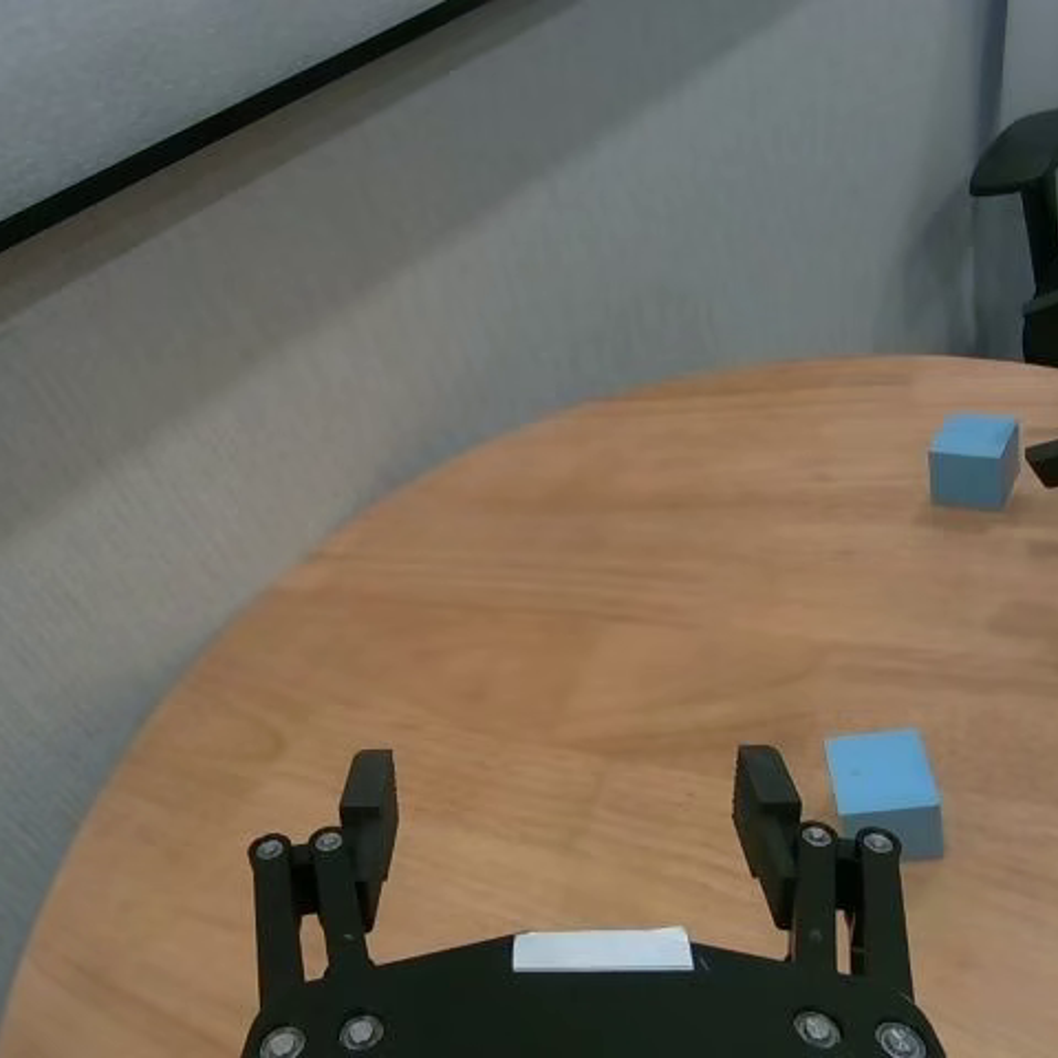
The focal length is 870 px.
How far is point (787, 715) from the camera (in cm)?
34.2
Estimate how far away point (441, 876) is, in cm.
33.9
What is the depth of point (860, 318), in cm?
106.4
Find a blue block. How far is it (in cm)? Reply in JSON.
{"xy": [880, 770], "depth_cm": 27.6}
